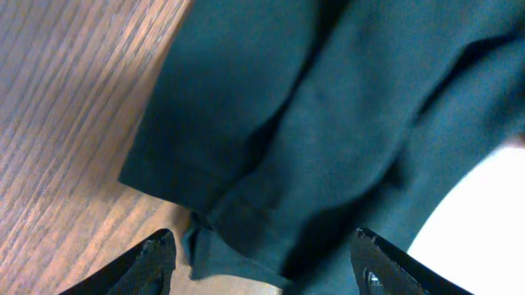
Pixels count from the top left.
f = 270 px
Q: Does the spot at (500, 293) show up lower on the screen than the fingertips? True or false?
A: True.
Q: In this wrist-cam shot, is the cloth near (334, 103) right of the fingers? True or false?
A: True
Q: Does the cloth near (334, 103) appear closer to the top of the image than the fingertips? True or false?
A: True.
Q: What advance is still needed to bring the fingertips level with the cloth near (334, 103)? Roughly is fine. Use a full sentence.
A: To be level with the cloth near (334, 103), the gripper must still advance 7 centimeters.
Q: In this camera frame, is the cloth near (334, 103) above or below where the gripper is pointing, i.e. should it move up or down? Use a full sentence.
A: In the wrist camera frame, the gripper points at the cloth near (334, 103) by going up.
